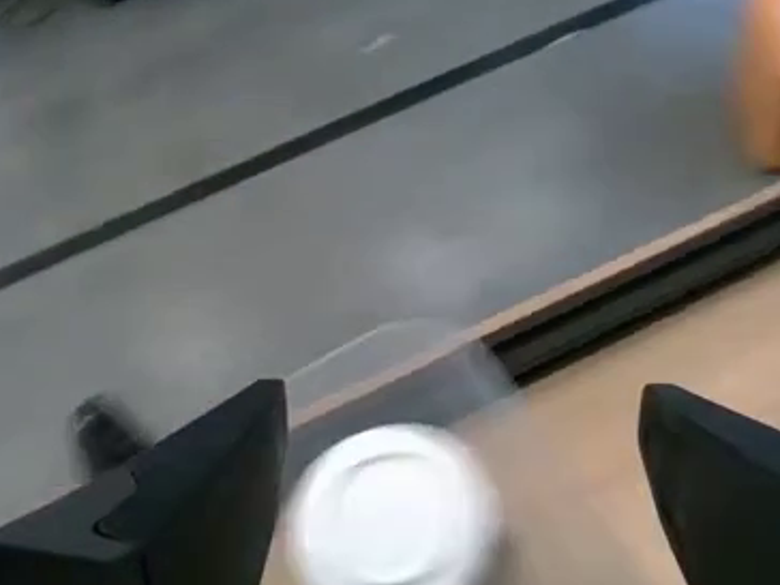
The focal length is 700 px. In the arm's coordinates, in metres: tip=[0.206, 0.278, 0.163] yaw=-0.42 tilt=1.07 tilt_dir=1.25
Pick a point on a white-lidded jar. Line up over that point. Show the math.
White-lidded jar: at (393, 523)
Spot straight below the gripper: (475, 544)
Offset right in the image ~ -0.017 m
Offset up in the image ~ 0.004 m
Image right, in the arm's axes = (cos(yaw), sin(yaw)) = (cos(-0.42), sin(-0.42)) = (0.913, -0.408)
Image up, in the arm's axes = (-sin(yaw), cos(yaw)) = (0.408, 0.913)
Move = offset right * image right + offset up * image up = -0.017 * (0.913, -0.408) + 0.004 * (0.408, 0.913) = (-0.014, 0.011) m
Target = tip + move = (0.206, 0.278) + (-0.014, 0.011) = (0.192, 0.289) m
Length of the move = sqrt((-0.014)**2 + 0.011**2) = 0.018 m
Already lined up (within 0.02 m)? 0.018 < 0.02, so yes
